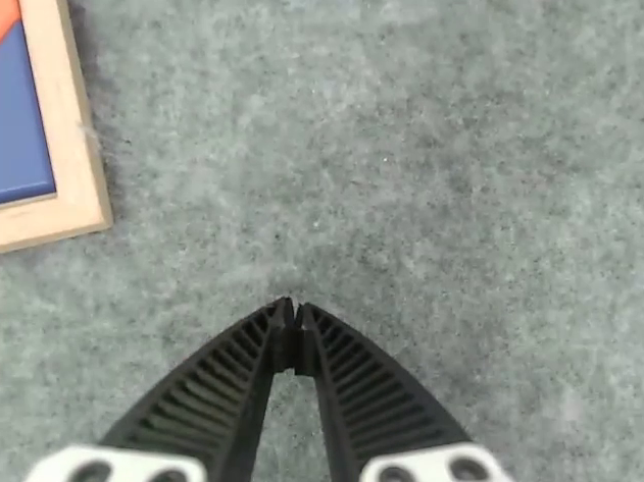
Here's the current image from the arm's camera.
Q1. Give me the range from the camera to the spot at pixel (614, 141). No need to be exact.
A1. approx. 148 mm

Q2. Give me the range from the camera to the spot at pixel (582, 155). No need to be exact.
A2. approx. 146 mm

Q3. Give me the range from the camera to the spot at pixel (362, 14). No need to be exact.
A3. approx. 142 mm

Q4. Give me the range from the camera to the spot at pixel (218, 129). No need to be exact.
A4. approx. 139 mm

Q5. Give me the range from the camera to the spot at pixel (495, 95). No need to be exact.
A5. approx. 145 mm

